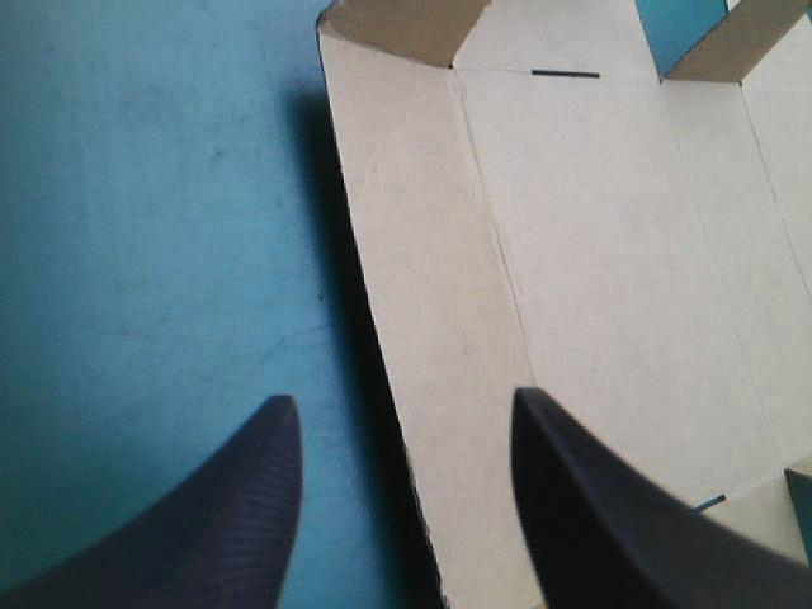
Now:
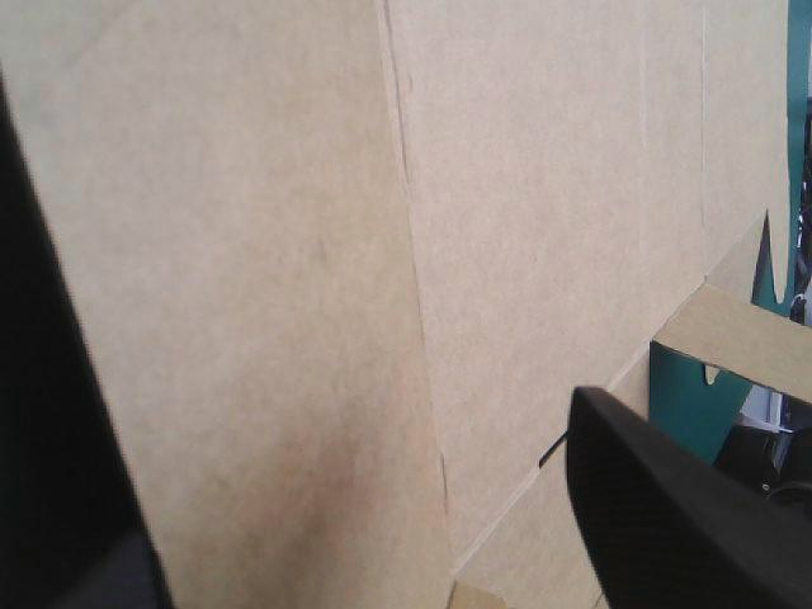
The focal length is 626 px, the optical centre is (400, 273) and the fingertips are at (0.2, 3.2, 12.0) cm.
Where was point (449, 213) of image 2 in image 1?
[553, 351]
